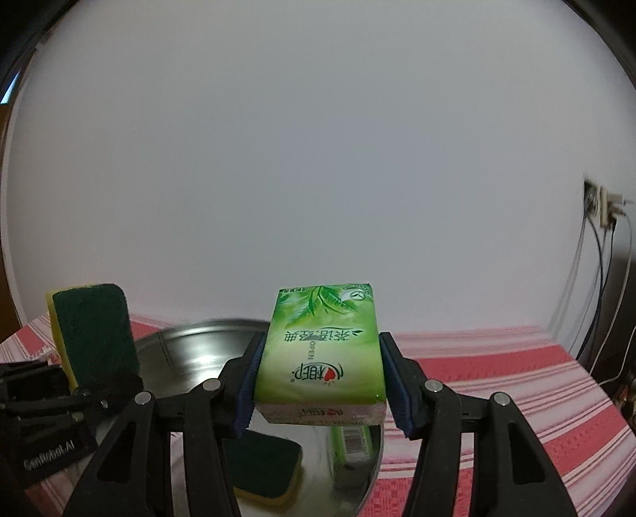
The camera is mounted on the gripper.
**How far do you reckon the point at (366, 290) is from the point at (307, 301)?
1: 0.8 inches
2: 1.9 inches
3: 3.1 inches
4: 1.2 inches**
4

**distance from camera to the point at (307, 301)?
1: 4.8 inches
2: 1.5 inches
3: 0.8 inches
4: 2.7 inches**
1

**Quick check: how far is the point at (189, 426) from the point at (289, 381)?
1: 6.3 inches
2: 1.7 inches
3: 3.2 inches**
2

